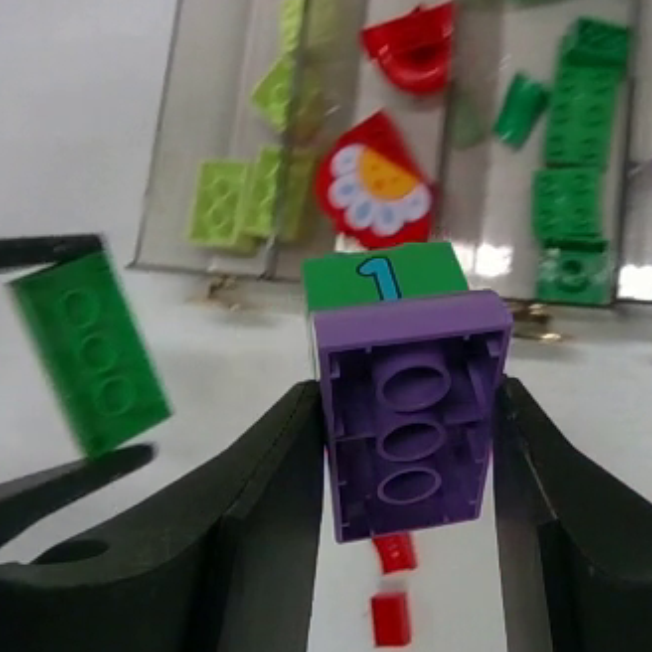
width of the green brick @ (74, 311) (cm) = 3.1
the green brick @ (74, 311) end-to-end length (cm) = 6.2
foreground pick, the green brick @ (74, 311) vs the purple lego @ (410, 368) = purple lego
